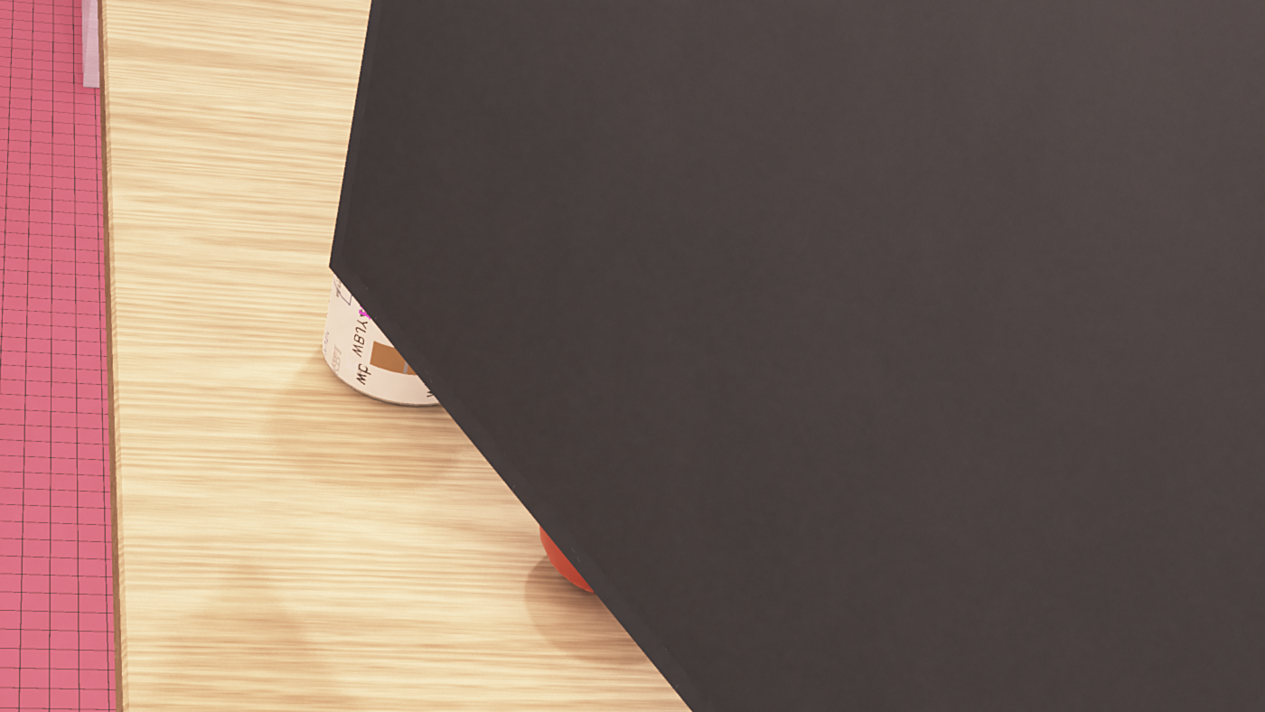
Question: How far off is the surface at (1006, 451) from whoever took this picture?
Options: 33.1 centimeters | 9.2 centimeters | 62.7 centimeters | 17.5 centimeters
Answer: 62.7 centimeters

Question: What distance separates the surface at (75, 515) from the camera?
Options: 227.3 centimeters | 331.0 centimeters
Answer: 227.3 centimeters

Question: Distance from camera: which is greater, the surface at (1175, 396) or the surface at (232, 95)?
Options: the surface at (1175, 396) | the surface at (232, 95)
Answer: the surface at (232, 95)

